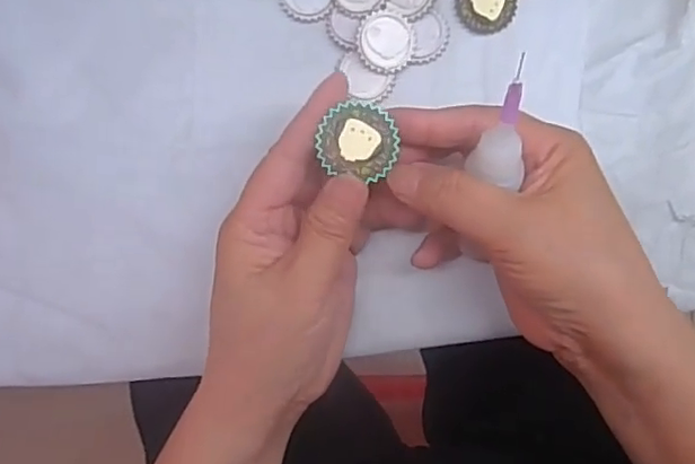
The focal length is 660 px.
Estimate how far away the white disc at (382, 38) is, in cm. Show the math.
Endpoints: (384, 10), (384, 73)
Physical span ≈ 3.0 cm
Span in pixels = 73 − 10 = 63 px
Distance from the camera = focal length × physical span / span in pixels = 660 × 3.0 / 63 = 31.4 cm
